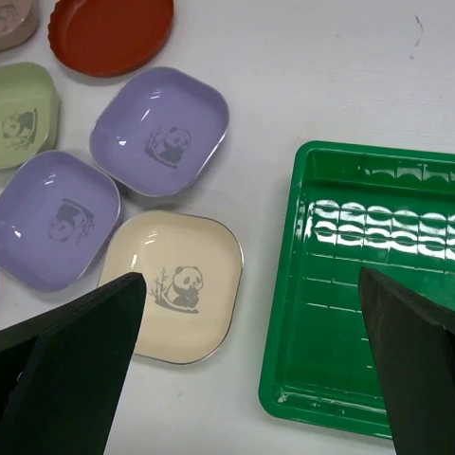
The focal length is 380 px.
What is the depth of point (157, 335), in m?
0.388
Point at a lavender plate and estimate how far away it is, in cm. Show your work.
Location: (46, 227)
Edges: (15, 277), (87, 165)
Span in pixels = √((87 - 15)² + (277 - 165)²) = 133 px
True span ≈ 14.1 cm
Distance from the camera = focal length × true span / span in pixels = 380 × 14.1 / 133 = 40.3 cm
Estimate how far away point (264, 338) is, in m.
0.374
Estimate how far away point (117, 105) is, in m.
0.432
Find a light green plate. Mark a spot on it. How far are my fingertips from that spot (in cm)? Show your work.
Where the fingertips would meet: pixel (251, 278), depth ≈ 14.9 cm
Light green plate: pixel (9, 103), depth ≈ 48.6 cm
Ahead = object depth - fingertip depth = 48.6 - 14.9 = 33.7 cm
Right of the fingertips ≈ -33.0 cm
Down from the fingertips ≈ -18.5 cm
Straight-line distance = √(ahead² + right² + down²) = √(33.7² + (-33.0)² + (-18.5)²) = 50.7 cm
